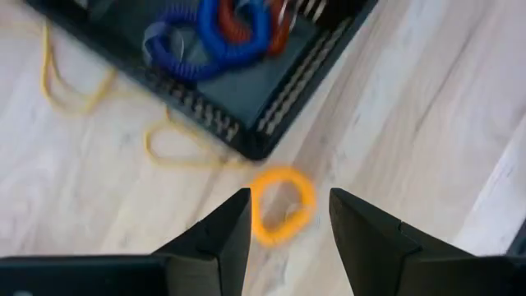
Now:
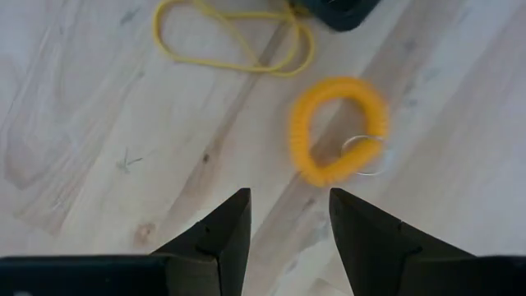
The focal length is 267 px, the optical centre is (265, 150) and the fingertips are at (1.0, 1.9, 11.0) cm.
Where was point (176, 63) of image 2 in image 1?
[161, 166]
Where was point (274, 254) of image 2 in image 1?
out of view
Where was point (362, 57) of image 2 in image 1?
[291, 152]
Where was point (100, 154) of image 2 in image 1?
[107, 235]
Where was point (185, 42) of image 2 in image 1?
[167, 151]
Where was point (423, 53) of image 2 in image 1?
[333, 144]
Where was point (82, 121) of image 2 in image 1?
[93, 213]
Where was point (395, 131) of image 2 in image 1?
[322, 199]
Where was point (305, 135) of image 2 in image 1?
[257, 208]
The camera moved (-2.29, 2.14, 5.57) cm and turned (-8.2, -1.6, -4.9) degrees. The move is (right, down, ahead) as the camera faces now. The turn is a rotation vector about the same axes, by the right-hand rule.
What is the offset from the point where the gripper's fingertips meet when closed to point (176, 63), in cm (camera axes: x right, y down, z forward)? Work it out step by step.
Match in image 1: (161, 166)
Lens distortion: small
With the camera's turn undone = (161, 166) rotated by (8.2, 1.6, 4.9) degrees = (170, 119)
Parallax in y = 119 − 63 = 56 px
Pixels from centre = 119 − 150 = -31 px
Depth = (focal length × move down − pixels from centre × move ahead) ÷ parallax = (267 × 2.14 − (-31) × 5.57) ÷ 56 = (571.38 − (-172.67)) ÷ 56 = 744.05 ÷ 56 = 13.3 cm
Right of the camera = (x − centre x) × depth ÷ focal length = (176 − 265) × 13.3 ÷ 267 = -4.4 cm
Down from the camera = (y − centre y) × depth ÷ focal length = (63 − 150) × 13.3 ÷ 267 = -4.3 cm
Offset = (right, down, depth) − fingertips = (-4.4, -4.3, 13.3) − (1.0, 1.9, 11.0) = (-5.4, -6.2, 2.3) cm
Between the fingers? no
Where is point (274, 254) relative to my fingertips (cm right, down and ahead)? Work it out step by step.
Match in image 1: out of view, so can't triangulate
Estimated depth ≈ 15.4 cm
Right of the camera = (x − centre x) × depth ÷ focal length = (274 − 265) × 15.4 ÷ 267 = 0.5 cm
Down from the camera = (y − centre y) × depth ÷ focal length = (254 − 150) × 15.4 ÷ 267 = 6.0 cm
Offset = (right, down, depth) − fingertips = (0.5, 6.0, 15.4) − (1.0, 1.9, 11.0) = (-0.5, 4.1, 4.4) cm
Between the fingers? no
